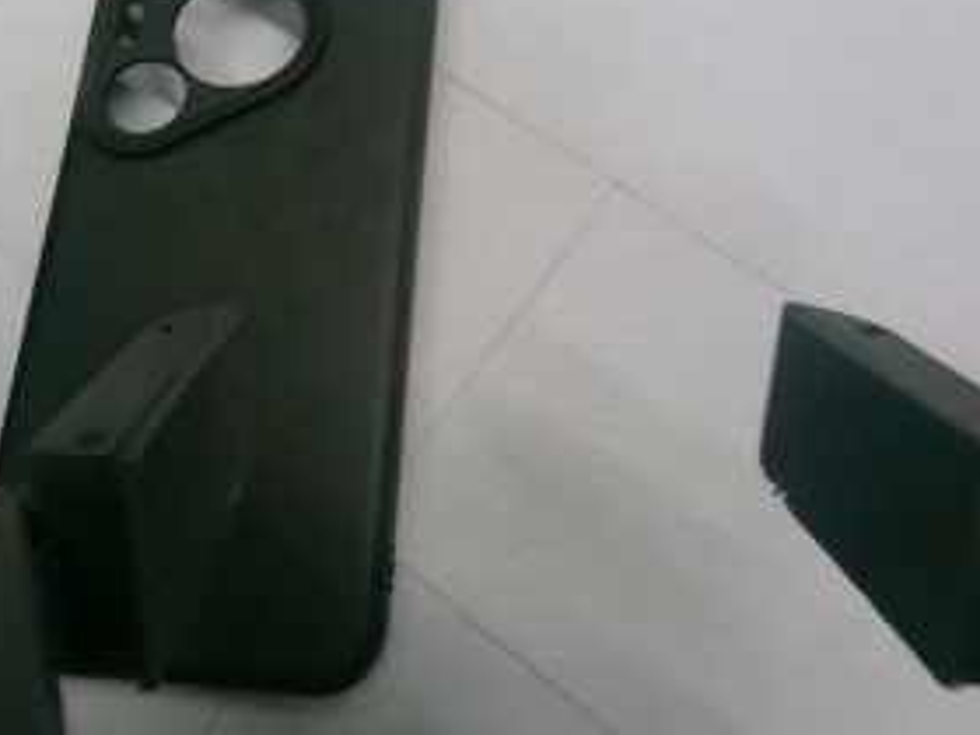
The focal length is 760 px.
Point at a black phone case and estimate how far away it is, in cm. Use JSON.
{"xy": [250, 204], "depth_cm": 15.9}
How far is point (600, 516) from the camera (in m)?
0.150
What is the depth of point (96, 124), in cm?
16.3
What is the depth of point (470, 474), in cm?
15.3
